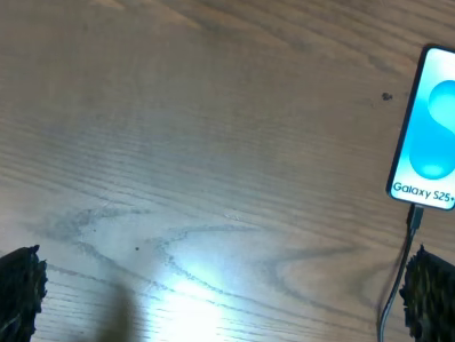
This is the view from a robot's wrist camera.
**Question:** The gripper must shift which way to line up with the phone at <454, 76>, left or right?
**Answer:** Right, as far as I can tell.

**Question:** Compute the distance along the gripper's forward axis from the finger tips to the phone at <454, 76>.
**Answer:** Estimated 0.29 metres.

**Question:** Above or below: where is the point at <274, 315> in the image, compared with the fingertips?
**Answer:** The point at <274, 315> appears below the fingertips in the image.

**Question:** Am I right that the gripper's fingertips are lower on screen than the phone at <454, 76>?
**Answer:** Yes.

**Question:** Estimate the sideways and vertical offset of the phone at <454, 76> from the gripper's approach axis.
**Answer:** Shift 0.23 metres right and 0.03 metres down.

